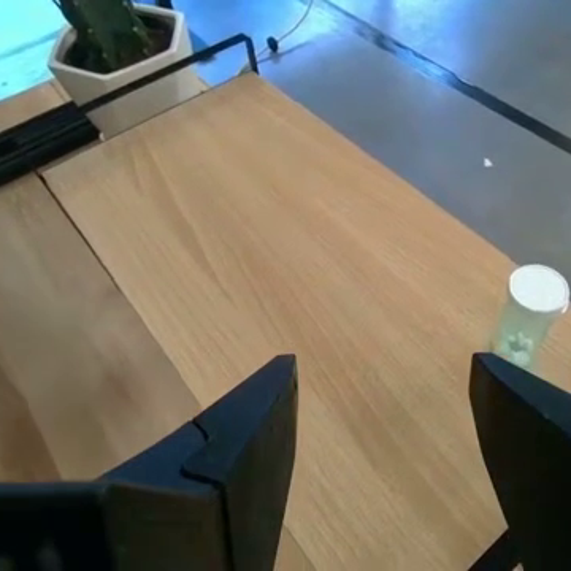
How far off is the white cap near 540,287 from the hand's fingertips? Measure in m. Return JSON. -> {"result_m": 0.146}
